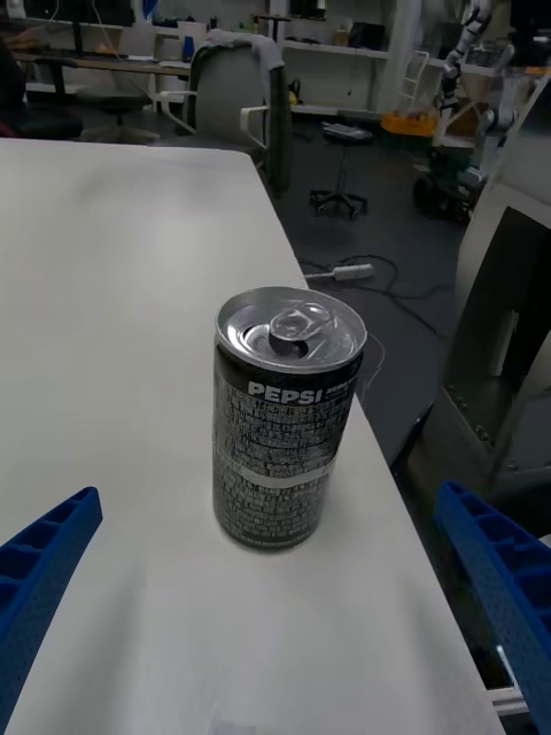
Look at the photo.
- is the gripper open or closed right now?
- it's open, with its blue fingers spread wide apart.
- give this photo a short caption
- an opened drink can on a white table
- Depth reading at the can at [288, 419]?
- approximately 148 millimetres
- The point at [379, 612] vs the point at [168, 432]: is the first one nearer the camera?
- yes
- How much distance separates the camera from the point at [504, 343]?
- approximately 376 millimetres
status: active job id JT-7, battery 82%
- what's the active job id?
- JT-7
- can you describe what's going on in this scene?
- a black pepsi can stands near the edge of a white table, with a blue gripper finger on either side of the view. behind it is a cluttered workspace with office chairs, a desk, shelves and a dark floor with a power strip and cables on it.
